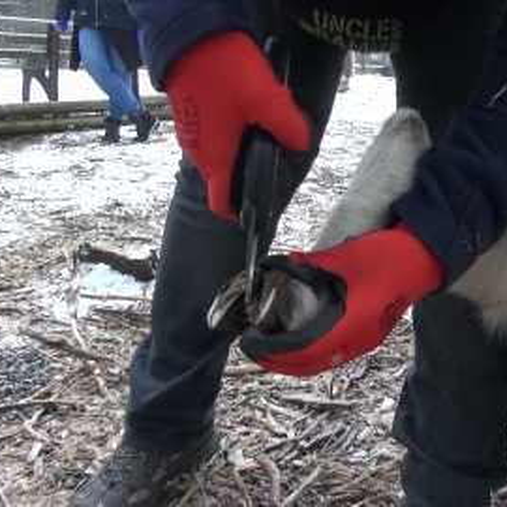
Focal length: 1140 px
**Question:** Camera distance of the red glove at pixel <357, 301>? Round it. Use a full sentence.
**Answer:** Looking through the camera, the red glove at pixel <357, 301> is about 1.1 meters away.

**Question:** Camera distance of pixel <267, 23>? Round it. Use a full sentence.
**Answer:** Looking through the camera, pixel <267, 23> is about 1.4 meters away.

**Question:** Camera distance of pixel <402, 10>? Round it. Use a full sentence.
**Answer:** Looking through the camera, pixel <402, 10> is about 1.3 meters away.

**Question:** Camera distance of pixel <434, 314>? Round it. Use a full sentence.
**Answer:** Looking through the camera, pixel <434, 314> is about 1.4 meters away.

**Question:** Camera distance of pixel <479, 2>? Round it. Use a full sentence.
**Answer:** Looking through the camera, pixel <479, 2> is about 1.4 meters away.

